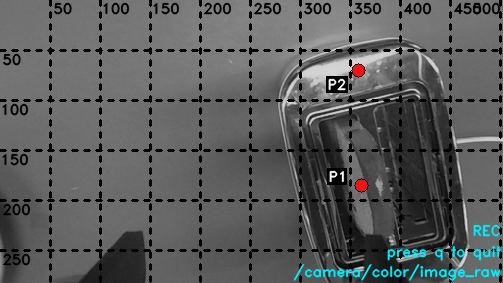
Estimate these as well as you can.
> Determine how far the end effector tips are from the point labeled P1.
16.1 centimetres
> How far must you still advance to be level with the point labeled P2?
17.6 centimetres
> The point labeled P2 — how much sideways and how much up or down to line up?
7.9 centimetres right, then 7.1 centimetres up
